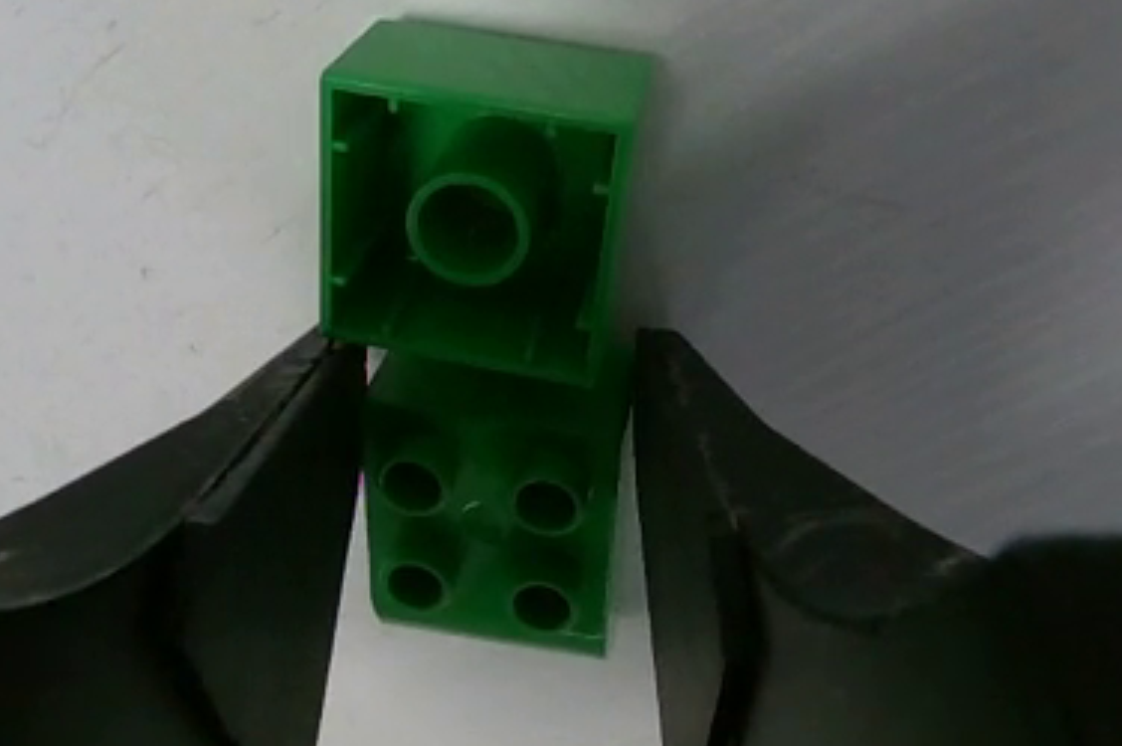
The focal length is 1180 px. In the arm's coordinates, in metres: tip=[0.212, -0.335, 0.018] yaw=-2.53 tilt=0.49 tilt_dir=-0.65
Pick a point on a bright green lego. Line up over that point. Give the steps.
Bright green lego: at (478, 147)
Where the gripper would land: (496, 348)
Offset right in the picture: about 0.002 m
Offset up in the picture: about 0.034 m
Picture right, in the arm's axes = (cos(yaw), sin(yaw)) = (cos(-2.53), sin(-2.53)) = (-0.819, -0.574)
Picture up, in the arm's axes = (-sin(yaw), cos(yaw)) = (0.574, -0.819)
Move = offset right * picture right + offset up * picture up = 0.002 * (-0.819, -0.574) + 0.034 * (0.574, -0.819) = (0.018, -0.029) m
New position = tip + move = (0.212, -0.335) + (0.018, -0.029) = (0.230, -0.364) m
Length of the move = sqrt(0.018^2 + (-0.029)^2) = 0.034 m
Lined up before the move (within 0.02 m)? 0.034 >= 0.02, so no
